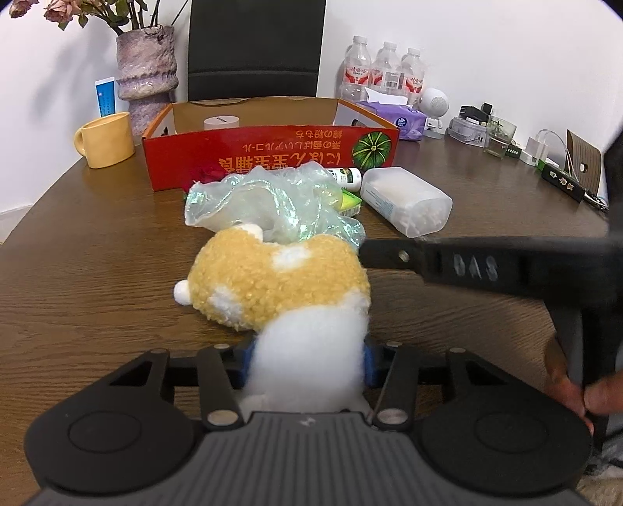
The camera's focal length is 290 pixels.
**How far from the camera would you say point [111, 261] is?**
22 centimeters

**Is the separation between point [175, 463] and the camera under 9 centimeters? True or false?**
true

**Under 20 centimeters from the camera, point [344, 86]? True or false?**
false

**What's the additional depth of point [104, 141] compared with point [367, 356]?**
25 centimeters

